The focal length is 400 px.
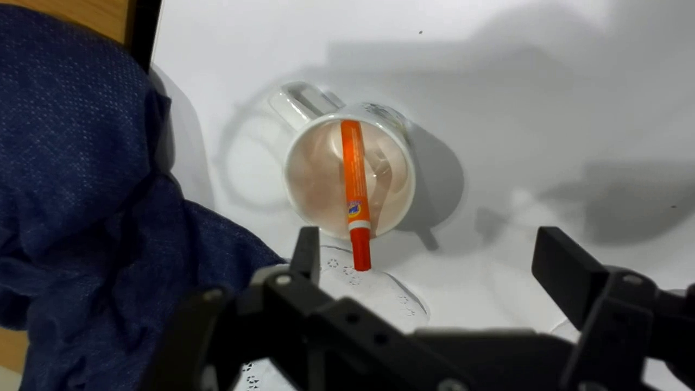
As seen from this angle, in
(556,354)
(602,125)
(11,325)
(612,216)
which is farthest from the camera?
(11,325)

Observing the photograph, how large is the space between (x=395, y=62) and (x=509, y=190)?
14.9 cm

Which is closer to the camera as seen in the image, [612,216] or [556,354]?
[556,354]

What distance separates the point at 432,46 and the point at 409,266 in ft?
0.691

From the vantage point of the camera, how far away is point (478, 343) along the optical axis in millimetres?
92

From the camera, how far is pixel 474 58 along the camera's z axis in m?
0.312

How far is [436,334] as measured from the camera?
0.095 meters

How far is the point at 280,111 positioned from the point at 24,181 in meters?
0.224

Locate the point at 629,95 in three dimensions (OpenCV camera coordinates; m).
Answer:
(0.210, -0.077, 0.301)

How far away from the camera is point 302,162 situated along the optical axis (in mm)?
303

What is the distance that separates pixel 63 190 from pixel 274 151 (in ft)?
0.564

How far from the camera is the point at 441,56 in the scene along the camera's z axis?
0.316 meters

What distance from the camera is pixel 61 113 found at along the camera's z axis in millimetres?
312

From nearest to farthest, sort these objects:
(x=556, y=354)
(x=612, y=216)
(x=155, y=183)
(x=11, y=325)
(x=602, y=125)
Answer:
(x=556, y=354)
(x=602, y=125)
(x=612, y=216)
(x=155, y=183)
(x=11, y=325)

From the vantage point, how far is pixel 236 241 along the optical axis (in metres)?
0.420

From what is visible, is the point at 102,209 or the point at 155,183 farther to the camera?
the point at 155,183

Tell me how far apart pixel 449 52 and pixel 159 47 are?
0.253m

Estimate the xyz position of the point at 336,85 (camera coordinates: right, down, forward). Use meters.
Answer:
(-0.013, -0.096, 0.343)

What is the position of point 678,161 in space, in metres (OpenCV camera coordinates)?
(0.257, -0.029, 0.314)

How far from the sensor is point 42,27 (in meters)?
0.327

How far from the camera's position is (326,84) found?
34.4cm

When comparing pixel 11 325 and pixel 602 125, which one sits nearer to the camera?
pixel 602 125

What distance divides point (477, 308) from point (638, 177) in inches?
7.40
